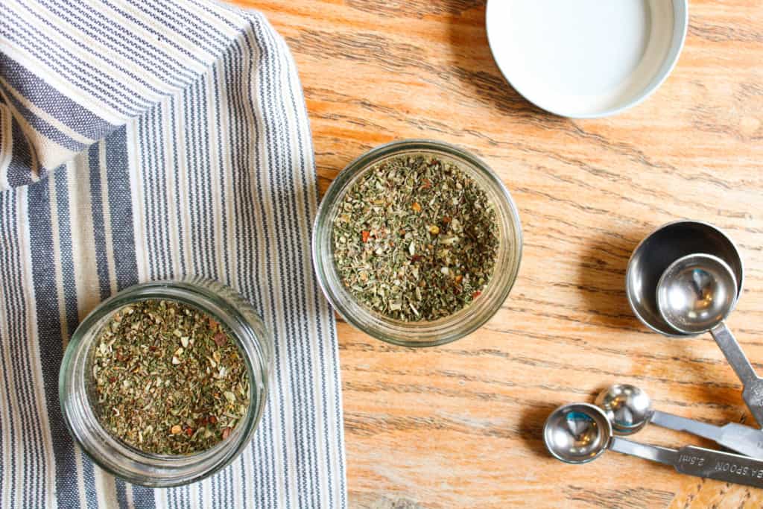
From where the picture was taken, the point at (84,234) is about 32.8 cm away.
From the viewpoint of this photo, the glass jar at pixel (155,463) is 31.1 cm away.
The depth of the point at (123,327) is 30.9 cm.
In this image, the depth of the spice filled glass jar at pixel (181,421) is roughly 30.9 cm.
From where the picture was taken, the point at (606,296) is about 33.6 cm away.
